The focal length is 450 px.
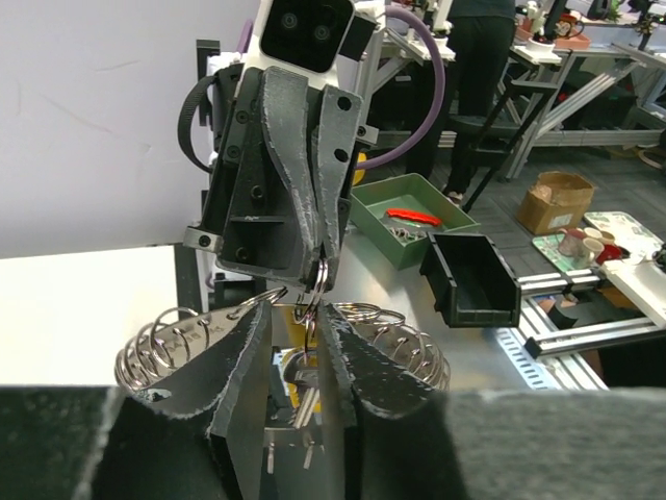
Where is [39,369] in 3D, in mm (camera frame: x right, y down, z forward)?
(-397, 161, 576)

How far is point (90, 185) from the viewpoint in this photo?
2.413 feet

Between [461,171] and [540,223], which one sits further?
[540,223]

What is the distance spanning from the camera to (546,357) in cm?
74.2

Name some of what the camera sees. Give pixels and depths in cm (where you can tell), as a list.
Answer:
- black bin (475,279): 83.6 cm
- green bin (410,214): 96.8 cm
- yellow-headed key (307,367)

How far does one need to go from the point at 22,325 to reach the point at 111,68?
15.66 inches

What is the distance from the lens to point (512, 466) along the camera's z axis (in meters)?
0.031

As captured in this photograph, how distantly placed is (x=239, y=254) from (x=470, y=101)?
2126mm

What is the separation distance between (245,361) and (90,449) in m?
0.061

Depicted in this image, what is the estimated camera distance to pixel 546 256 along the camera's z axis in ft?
7.665

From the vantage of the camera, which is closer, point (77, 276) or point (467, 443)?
point (467, 443)

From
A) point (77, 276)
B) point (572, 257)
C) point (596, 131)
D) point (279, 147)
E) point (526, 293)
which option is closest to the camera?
point (279, 147)

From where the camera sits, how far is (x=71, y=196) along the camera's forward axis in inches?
28.88

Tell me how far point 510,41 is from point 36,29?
1.895 metres

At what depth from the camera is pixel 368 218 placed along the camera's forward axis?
87.9cm

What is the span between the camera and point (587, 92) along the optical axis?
2.823m

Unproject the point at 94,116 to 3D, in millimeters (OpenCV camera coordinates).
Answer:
(-369, -206, 670)

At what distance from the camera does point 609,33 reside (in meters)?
2.558
